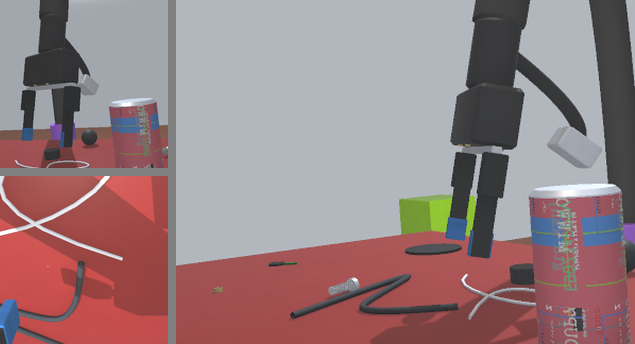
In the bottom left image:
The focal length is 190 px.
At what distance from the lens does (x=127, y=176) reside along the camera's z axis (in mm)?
133

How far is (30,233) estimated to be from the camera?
162 mm

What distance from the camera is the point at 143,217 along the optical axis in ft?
0.50

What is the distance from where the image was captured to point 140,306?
0.748ft

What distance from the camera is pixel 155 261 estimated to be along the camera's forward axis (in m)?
0.18

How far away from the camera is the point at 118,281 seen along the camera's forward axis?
200 millimetres

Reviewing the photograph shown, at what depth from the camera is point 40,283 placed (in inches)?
7.94

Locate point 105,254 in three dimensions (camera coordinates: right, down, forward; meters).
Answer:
(0.020, -0.005, 0.173)

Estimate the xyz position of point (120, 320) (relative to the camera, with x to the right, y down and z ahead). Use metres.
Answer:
(0.046, 0.077, 0.247)

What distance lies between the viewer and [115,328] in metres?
0.26

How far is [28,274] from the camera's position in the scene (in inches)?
7.62
